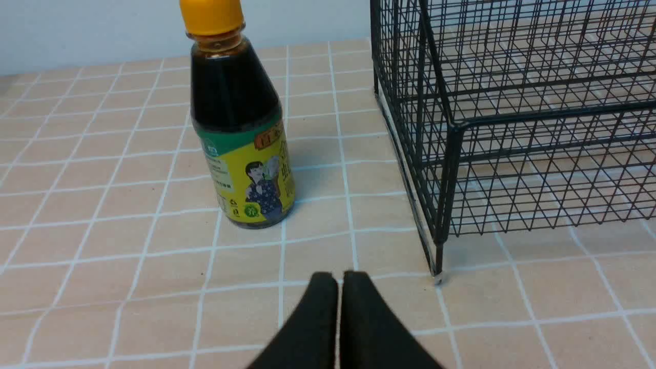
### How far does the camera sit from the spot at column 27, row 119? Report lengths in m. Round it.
Maybe 0.47 meters.

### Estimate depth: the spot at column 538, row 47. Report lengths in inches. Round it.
The camera is 19 inches from the spot at column 538, row 47.

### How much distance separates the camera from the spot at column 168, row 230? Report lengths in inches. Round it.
The spot at column 168, row 230 sits about 13 inches away.

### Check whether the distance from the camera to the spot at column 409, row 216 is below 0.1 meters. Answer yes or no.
no

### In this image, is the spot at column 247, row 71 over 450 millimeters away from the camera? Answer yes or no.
no

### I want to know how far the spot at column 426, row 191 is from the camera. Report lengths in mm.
Its depth is about 282 millimeters.

